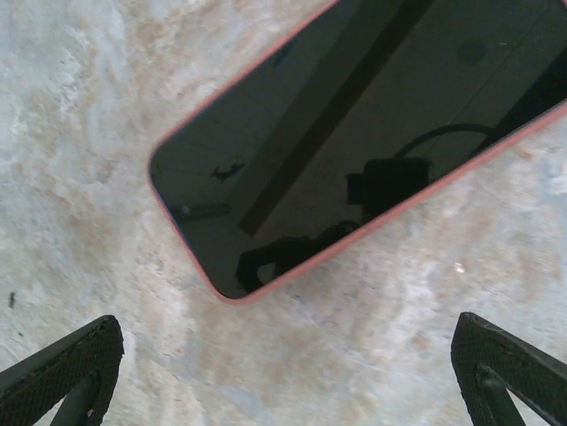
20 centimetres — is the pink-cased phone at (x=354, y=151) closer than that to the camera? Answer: yep
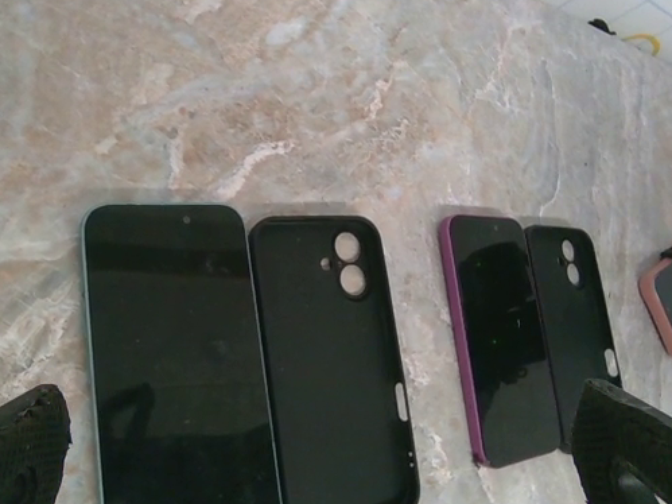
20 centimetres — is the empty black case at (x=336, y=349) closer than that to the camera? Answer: nope
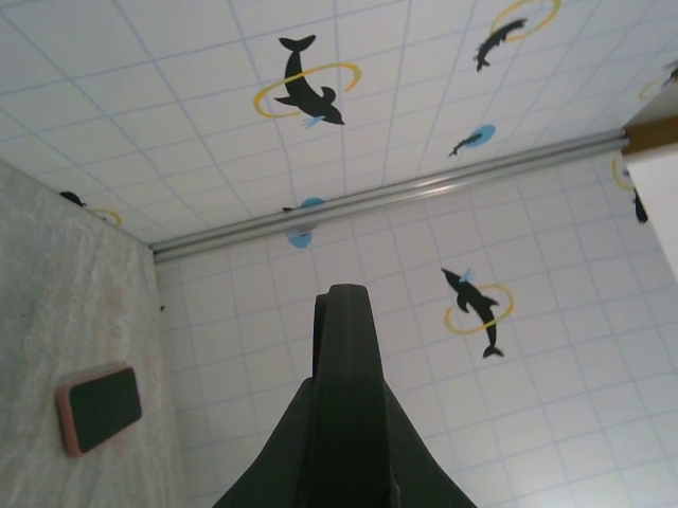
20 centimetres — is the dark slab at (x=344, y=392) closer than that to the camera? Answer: yep
